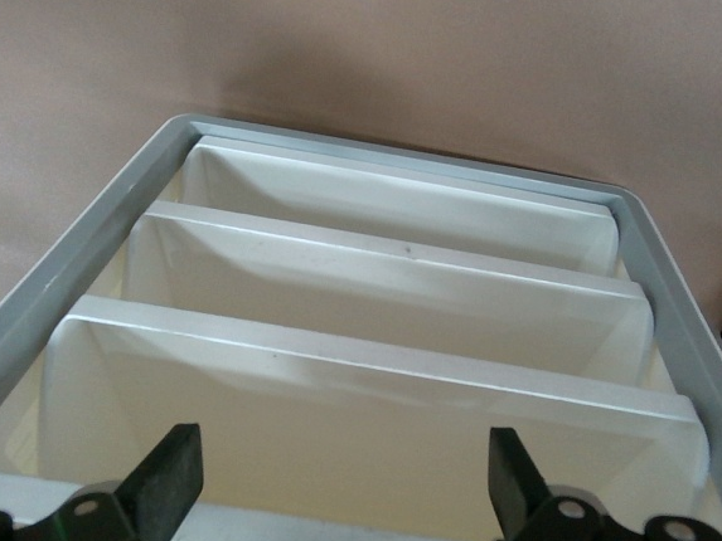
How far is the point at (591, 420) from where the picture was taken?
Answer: Close to 189mm.
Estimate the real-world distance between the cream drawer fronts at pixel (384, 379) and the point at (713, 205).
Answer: It's about 242mm.
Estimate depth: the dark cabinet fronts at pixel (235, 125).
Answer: I don't see any dark cabinet fronts in this image.
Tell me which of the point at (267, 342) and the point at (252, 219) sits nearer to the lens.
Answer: The point at (267, 342), by the look of it.
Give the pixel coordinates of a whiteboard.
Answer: This photo doesn't show any whiteboard.
